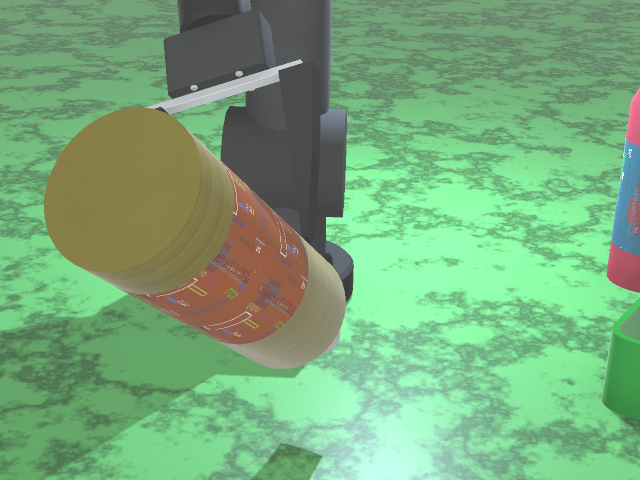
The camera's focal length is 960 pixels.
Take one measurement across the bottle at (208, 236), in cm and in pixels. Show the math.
Actual size ≈ 8.4 cm
Opposite edges: (146, 303), (251, 191)
Apparent size = √((251 - 146)² + (303 - 191)²) = 154 px
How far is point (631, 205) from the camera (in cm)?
95.7
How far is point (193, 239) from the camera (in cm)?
47.1
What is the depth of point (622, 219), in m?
0.971
